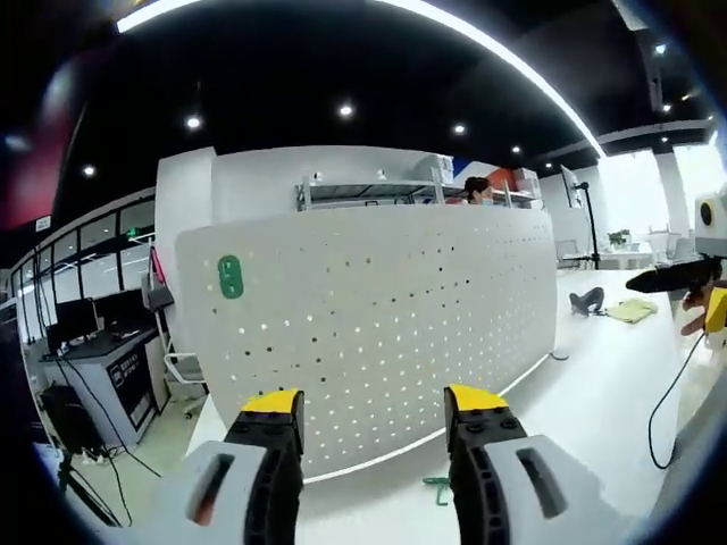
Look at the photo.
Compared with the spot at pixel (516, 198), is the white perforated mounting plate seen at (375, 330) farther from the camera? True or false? false
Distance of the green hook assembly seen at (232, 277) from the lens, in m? Depth: 0.221 metres.
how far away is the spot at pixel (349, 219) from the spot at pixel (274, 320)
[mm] Roughly 140 millimetres.
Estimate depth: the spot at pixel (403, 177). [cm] The depth is 307.6 centimetres.
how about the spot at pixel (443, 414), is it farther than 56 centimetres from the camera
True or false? false
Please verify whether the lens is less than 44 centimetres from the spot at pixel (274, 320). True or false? true
